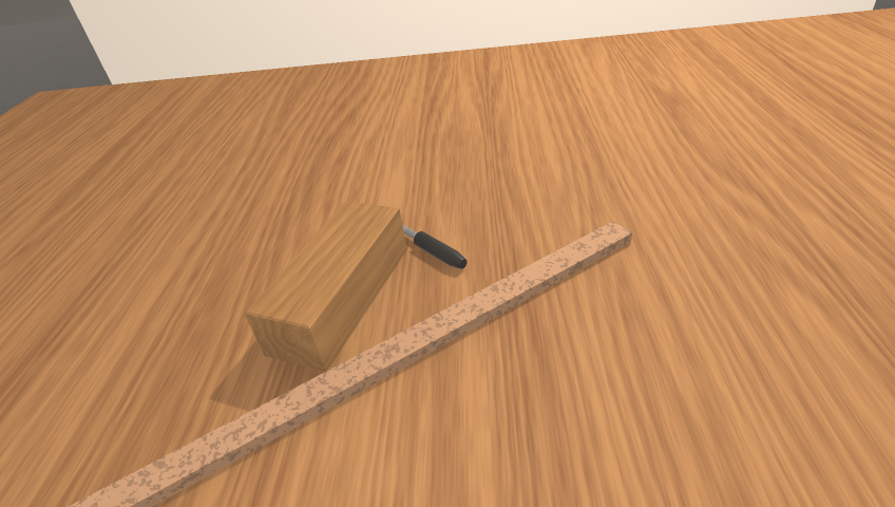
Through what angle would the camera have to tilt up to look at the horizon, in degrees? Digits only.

39

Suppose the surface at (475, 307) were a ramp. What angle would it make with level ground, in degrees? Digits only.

0

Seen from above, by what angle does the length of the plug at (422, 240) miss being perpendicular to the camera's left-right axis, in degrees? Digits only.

39

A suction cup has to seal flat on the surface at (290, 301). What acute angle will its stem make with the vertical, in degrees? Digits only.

0

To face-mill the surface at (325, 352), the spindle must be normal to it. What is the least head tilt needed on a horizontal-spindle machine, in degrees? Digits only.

0

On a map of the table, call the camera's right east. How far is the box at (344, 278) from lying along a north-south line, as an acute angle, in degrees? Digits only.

25

